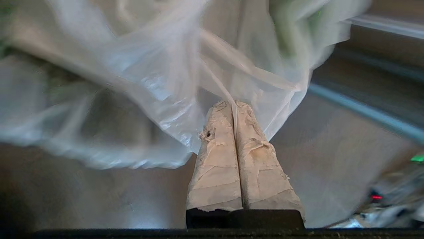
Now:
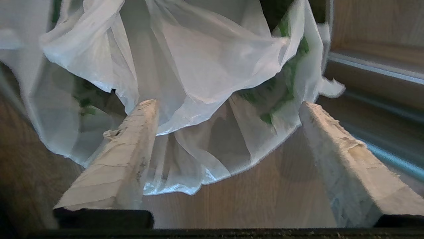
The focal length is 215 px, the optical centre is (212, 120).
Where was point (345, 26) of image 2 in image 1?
out of view
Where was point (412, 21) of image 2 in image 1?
out of view
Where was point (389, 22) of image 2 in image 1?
out of view
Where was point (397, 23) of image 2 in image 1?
out of view
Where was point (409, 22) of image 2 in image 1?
out of view
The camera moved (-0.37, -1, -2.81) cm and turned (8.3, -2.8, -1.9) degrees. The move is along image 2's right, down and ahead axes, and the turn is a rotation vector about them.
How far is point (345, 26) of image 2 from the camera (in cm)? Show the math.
In image 1: out of view, so can't triangulate
Depth ~ 50.0 cm
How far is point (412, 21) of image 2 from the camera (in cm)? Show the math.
In image 1: out of view, so can't triangulate
Depth ~ 55.2 cm
